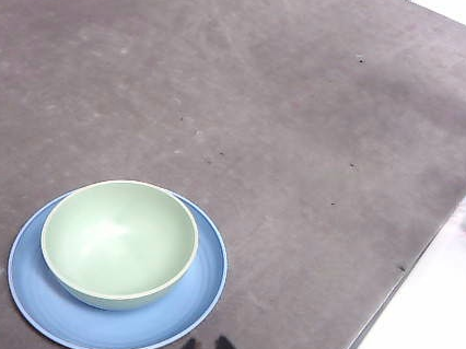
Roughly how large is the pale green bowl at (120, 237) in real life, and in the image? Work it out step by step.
True size ≈ 13.7 cm
Opposite edges: (69, 291), (169, 191)
Apparent size = √((169 - 69)² + (291 - 191)²) = 141 px
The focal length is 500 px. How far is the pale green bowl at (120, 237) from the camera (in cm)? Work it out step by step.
Depth = focal length × true size / apparent size = 500 × 13.7 / 141 = 48.6 cm
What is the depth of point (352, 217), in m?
0.572
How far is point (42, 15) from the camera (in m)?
0.782
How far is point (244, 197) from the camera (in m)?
0.573
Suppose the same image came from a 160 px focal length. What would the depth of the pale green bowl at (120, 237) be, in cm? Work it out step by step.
Depth = focal length × true size / apparent size = 160 × 13.7 / 141 = 15.5 cm
